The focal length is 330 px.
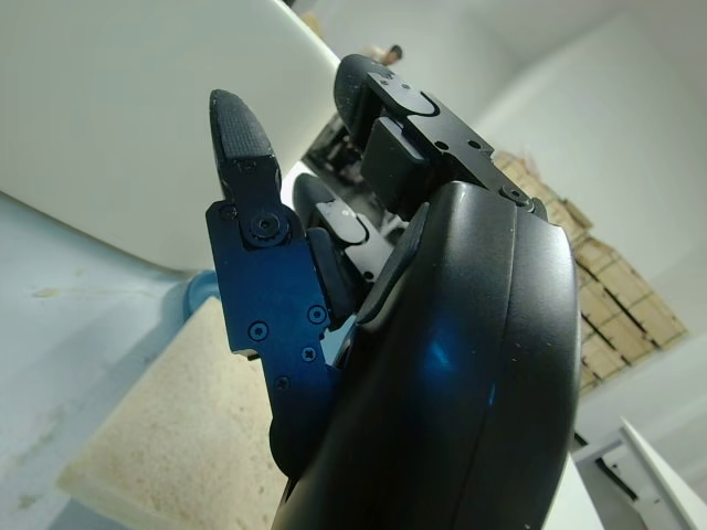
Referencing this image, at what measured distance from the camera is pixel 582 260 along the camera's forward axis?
2.640m
